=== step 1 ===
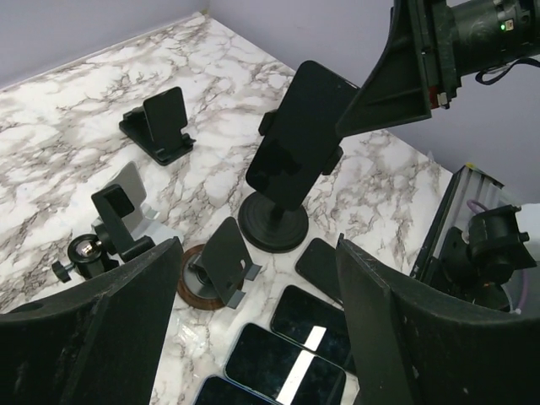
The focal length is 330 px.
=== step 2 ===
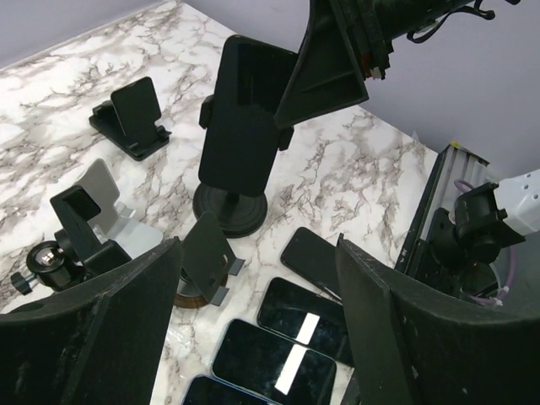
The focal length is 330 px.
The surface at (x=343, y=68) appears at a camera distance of 246 millimetres.
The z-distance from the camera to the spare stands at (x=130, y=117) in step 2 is 470 millimetres.
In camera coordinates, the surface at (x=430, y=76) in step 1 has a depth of 263 millimetres.
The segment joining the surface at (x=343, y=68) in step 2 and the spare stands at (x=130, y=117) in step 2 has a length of 340 millimetres.
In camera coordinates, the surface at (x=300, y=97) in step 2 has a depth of 265 millimetres.
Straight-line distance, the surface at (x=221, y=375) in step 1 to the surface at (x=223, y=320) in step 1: 65 millimetres.
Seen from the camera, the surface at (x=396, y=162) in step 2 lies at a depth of 658 millimetres.
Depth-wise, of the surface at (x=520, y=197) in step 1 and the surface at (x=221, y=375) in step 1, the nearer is the surface at (x=221, y=375) in step 1.
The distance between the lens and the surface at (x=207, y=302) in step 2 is 415 millimetres.
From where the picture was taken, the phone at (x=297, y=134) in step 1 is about 336 millimetres away.
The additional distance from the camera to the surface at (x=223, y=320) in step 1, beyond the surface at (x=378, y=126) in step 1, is 135 millimetres.
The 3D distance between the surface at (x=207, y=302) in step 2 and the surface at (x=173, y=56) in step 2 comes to 510 millimetres.
